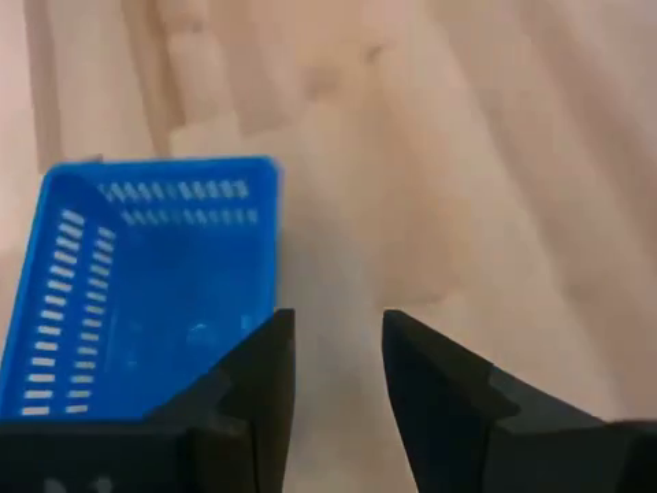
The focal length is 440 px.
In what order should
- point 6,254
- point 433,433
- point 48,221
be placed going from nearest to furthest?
point 433,433 → point 48,221 → point 6,254

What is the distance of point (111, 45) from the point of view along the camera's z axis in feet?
1.06

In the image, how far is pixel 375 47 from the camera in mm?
310

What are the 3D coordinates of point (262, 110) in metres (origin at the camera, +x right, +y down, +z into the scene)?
(-0.045, -0.091, 0.296)

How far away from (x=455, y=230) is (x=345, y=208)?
0.06 metres

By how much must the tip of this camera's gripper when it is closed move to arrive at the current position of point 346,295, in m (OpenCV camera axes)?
(0.007, 0.007, 0.138)

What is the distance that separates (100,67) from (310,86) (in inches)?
6.21

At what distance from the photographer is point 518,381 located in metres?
0.07

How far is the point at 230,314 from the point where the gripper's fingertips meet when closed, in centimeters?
14.0

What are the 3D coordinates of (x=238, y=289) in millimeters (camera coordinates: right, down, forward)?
(-50, 24, 241)

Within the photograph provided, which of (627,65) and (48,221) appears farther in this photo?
(627,65)

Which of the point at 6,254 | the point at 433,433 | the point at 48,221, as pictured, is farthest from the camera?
the point at 6,254

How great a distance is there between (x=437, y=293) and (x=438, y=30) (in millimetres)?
187

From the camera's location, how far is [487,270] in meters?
0.25

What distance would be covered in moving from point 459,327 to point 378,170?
10.5 centimetres

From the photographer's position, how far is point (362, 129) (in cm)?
28.8

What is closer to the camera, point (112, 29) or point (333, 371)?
point (333, 371)

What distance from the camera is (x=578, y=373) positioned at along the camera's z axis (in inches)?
8.89

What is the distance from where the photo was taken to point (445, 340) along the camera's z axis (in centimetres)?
8.8

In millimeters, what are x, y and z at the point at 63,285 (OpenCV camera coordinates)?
(-129, 19, 206)

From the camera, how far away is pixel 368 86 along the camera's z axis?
29.9 cm

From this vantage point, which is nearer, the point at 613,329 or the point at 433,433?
the point at 433,433

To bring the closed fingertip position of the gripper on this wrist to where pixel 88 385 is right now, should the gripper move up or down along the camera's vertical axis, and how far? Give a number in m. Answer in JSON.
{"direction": "down", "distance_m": 0.051}

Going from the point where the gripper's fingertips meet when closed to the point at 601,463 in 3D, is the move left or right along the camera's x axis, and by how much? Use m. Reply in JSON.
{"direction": "right", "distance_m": 0.022}

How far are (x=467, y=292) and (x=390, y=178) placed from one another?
0.08m

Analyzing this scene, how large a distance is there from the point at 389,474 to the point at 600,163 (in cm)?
21.2

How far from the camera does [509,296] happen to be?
24.4 centimetres
